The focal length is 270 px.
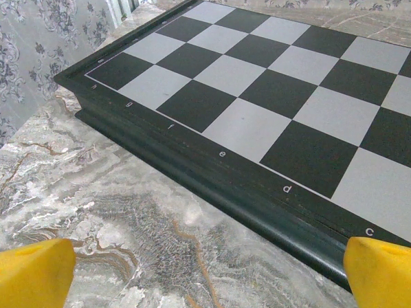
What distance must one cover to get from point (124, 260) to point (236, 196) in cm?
7.7

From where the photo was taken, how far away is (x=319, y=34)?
0.747 feet

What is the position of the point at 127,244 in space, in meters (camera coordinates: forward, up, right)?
(0.165, -0.056, -0.048)

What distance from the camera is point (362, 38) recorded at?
0.717 feet

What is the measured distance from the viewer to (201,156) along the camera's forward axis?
0.514 feet

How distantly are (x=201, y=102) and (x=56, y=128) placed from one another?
0.14 m

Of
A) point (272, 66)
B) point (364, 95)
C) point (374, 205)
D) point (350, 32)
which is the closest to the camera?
point (374, 205)

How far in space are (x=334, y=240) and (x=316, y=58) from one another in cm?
14.3

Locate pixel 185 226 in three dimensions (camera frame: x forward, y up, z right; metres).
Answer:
(0.170, -0.046, -0.013)

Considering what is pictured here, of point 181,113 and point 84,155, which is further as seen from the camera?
point 84,155

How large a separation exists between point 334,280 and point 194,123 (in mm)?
117

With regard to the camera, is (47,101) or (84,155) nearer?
(84,155)

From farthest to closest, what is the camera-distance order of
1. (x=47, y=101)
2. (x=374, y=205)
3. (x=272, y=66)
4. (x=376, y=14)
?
(x=376, y=14) → (x=47, y=101) → (x=272, y=66) → (x=374, y=205)

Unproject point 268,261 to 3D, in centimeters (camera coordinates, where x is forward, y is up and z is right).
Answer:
(15.2, -6.1, 3.6)

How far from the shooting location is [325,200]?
0.13 m

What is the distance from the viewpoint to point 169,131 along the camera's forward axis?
0.17m

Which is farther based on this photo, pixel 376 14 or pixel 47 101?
pixel 376 14

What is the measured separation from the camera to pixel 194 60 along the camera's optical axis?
21.7cm

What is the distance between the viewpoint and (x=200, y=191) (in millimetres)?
177

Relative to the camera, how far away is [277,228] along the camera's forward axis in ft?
0.48

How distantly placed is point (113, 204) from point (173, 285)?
0.07 meters

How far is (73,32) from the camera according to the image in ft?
1.20

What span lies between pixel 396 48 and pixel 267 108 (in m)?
0.12
